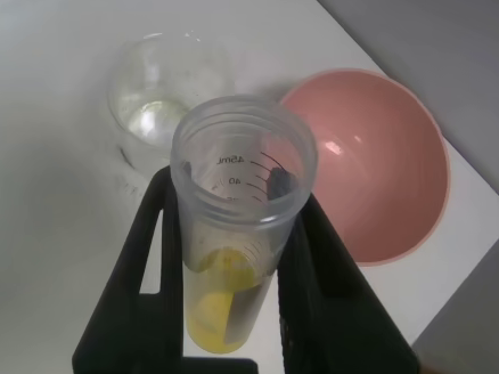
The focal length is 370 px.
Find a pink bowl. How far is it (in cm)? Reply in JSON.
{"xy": [382, 184], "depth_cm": 32.8}
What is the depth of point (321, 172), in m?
0.34
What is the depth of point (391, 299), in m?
0.34
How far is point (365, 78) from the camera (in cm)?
28.7
